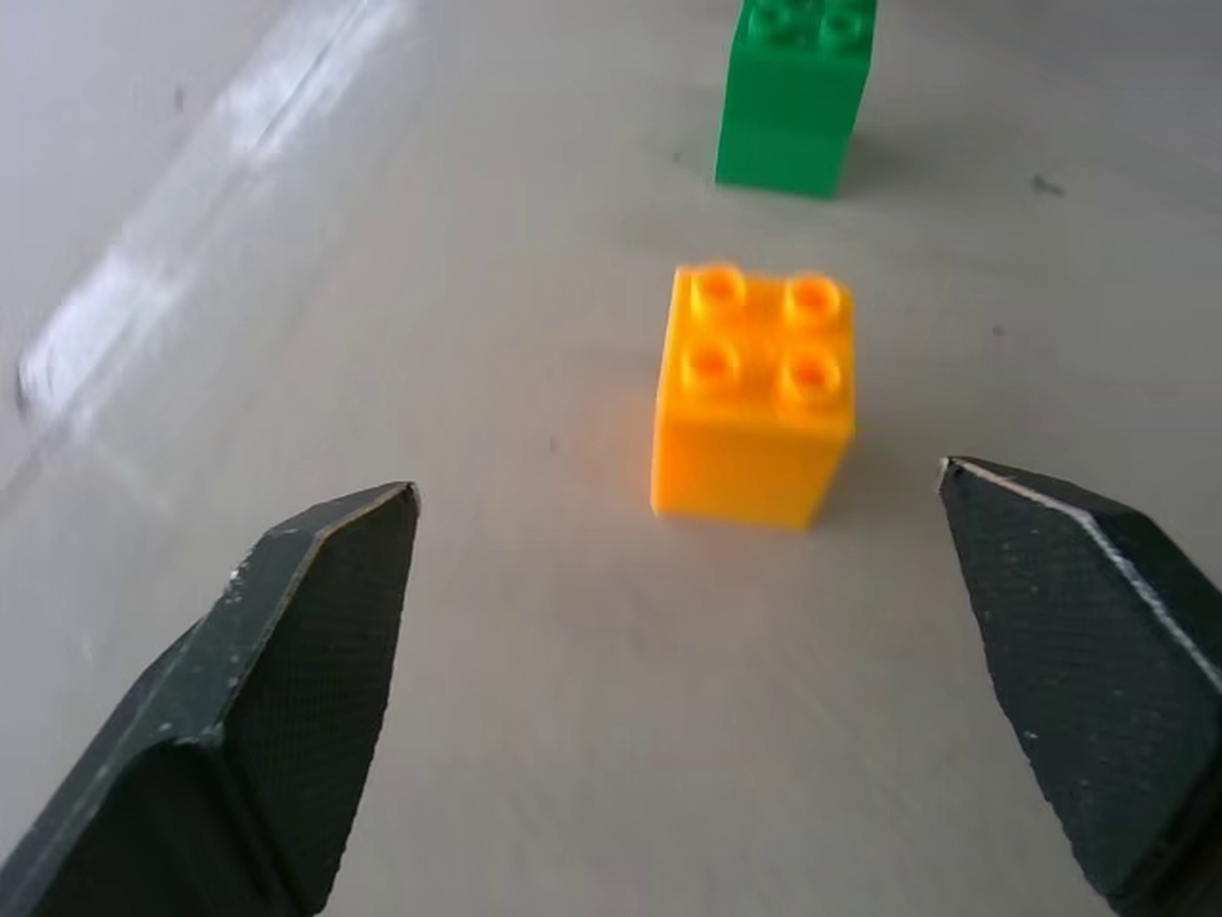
Prompt: longest dimension the yellow cube near (753, 421)
Report lengths in cm. Just the number.
Response: 4.5

Prompt: How much jaw opening does the yellow cube near (753, 421) require, in cm? Just the number.
Response: 3.1

Prompt: Which of the two, the yellow cube near (753, 421) or the green cube near (799, 56), is further from the camera?
Response: green cube

Prompt: Find the real distance, not the image one, between the yellow cube near (753, 421) and the green cube near (799, 56). Report lengths in cm. Just the number.
Response: 9.7

